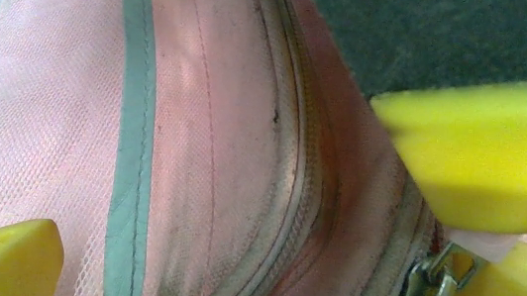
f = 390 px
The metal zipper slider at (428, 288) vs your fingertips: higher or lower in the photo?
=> Lower.
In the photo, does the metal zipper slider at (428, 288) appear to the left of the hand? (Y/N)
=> N.
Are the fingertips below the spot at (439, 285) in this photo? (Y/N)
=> N.
